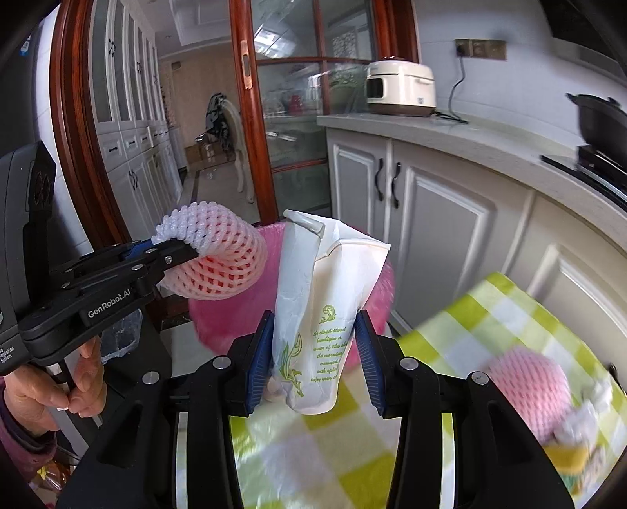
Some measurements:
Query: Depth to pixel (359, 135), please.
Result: Around 65.7 centimetres
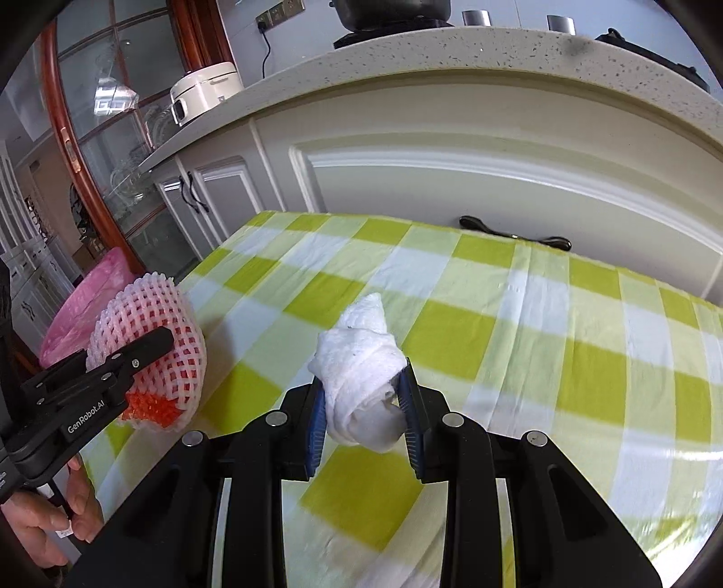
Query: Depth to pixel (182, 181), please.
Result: Around 60.1 centimetres
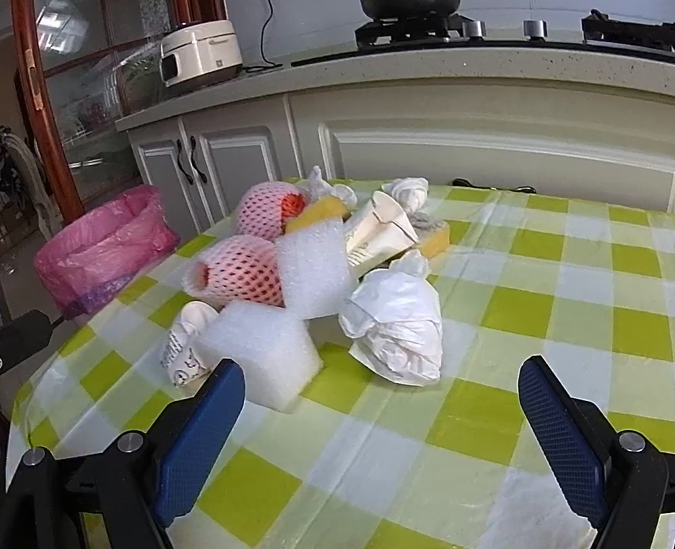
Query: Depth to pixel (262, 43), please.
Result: Around 125.4 centimetres
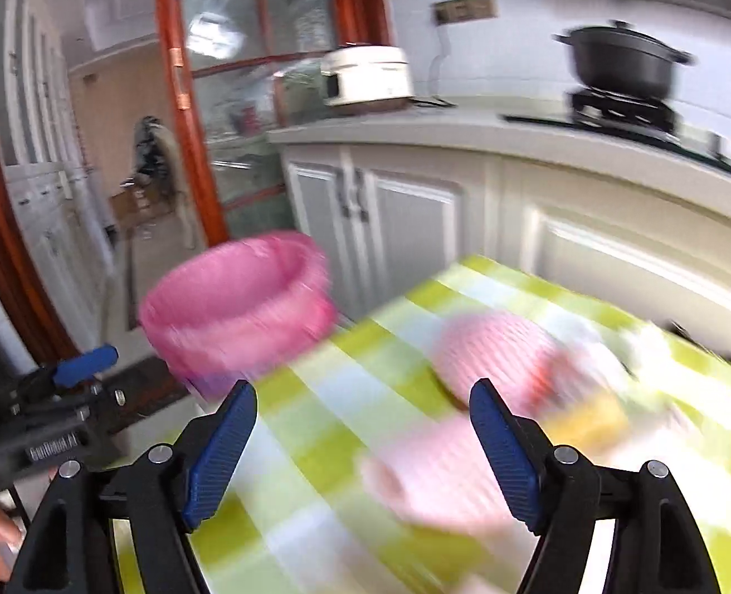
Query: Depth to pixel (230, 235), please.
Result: Around 117.6 centimetres
